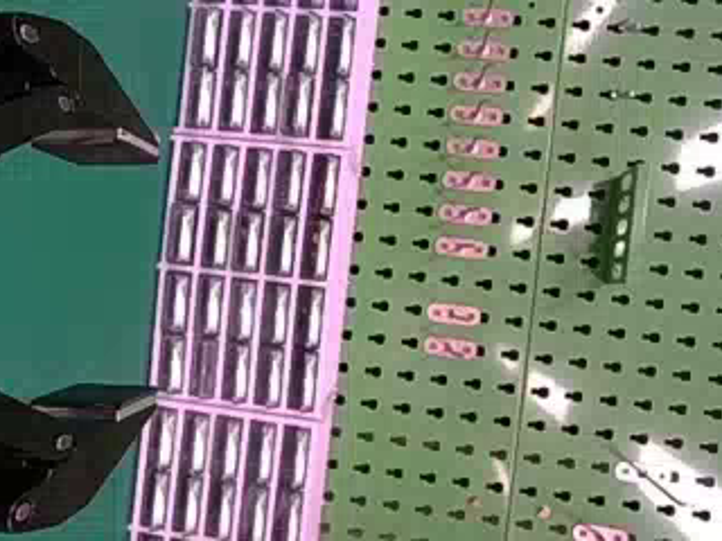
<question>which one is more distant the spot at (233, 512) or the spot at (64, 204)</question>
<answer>the spot at (233, 512)</answer>
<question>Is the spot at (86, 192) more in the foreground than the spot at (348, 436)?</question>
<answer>yes</answer>
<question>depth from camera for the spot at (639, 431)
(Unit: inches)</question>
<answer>27.2 in</answer>
